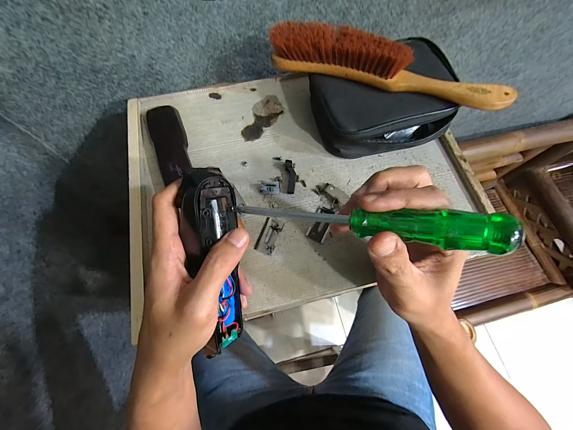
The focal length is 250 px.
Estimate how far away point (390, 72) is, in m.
0.255
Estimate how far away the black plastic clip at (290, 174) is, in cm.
30.1
